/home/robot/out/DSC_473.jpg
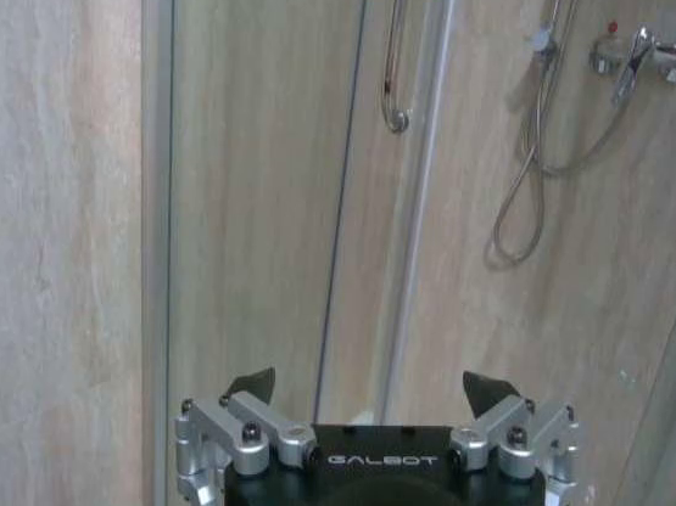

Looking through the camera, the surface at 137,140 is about 64 cm away.
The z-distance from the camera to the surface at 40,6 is 51 cm.
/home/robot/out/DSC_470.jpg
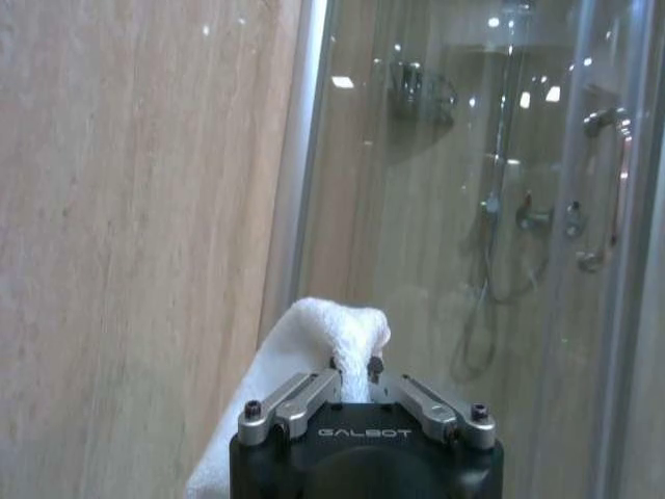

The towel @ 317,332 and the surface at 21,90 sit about 21 cm from each other.
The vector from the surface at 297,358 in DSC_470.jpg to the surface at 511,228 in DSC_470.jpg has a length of 38 cm.
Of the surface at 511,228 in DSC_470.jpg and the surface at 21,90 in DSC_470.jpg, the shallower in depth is the surface at 21,90 in DSC_470.jpg.
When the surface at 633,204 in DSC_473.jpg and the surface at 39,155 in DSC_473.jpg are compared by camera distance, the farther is the surface at 633,204 in DSC_473.jpg.
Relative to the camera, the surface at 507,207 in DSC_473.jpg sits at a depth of 111 cm.
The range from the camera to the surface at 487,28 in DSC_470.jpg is 49 cm.
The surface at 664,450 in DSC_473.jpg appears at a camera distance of 94 cm.
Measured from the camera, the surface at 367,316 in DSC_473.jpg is 141 cm away.
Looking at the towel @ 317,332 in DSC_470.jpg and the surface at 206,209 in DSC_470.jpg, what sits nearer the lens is the towel @ 317,332 in DSC_470.jpg.
